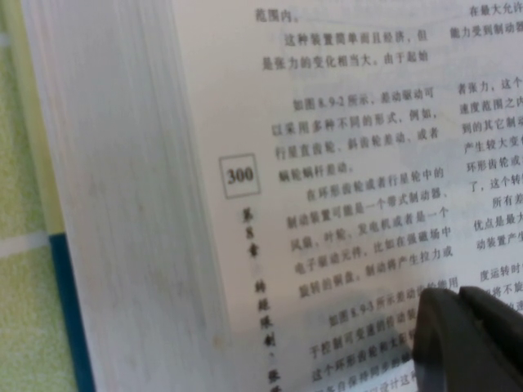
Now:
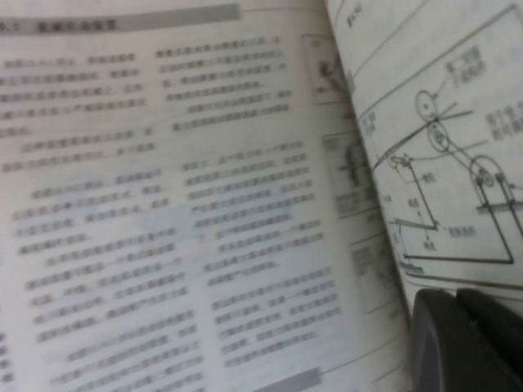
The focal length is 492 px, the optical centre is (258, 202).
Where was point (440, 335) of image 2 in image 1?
on the gripper
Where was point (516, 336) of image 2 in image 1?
on the gripper
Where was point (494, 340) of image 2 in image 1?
on the gripper
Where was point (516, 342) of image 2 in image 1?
on the gripper
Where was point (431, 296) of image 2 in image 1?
on the gripper
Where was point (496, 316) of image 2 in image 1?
on the gripper
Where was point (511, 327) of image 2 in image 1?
on the gripper
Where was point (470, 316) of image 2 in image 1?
on the gripper
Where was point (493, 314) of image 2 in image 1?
on the gripper
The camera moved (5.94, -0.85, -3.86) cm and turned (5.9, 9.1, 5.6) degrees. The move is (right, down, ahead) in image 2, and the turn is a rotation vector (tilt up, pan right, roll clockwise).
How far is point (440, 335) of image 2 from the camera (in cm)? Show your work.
Same point in image 1: it moves with the camera, so can't triangulate
Depth by eye ≈ 8.9 cm
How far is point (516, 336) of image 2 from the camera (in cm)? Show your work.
Same point in image 1: it moves with the camera, so can't triangulate
Depth by eye ≈ 8.8 cm
